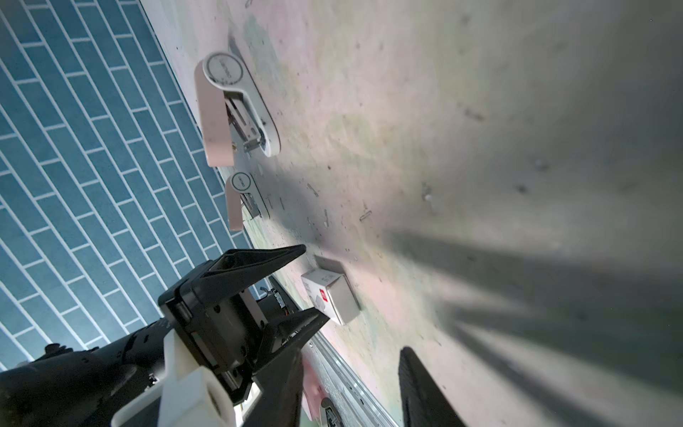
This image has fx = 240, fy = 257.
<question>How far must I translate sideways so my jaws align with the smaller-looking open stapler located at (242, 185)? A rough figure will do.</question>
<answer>left 12 cm</answer>
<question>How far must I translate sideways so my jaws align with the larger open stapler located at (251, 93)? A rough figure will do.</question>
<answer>left 6 cm</answer>
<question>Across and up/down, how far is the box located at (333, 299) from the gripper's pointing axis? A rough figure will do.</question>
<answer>left 1 cm, down 3 cm</answer>
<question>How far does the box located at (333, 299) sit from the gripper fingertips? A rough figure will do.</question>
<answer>7 cm</answer>
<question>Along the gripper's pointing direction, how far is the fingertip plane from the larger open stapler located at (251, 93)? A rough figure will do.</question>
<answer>12 cm</answer>
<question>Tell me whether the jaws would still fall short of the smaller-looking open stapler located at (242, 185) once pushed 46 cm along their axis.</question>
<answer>no</answer>
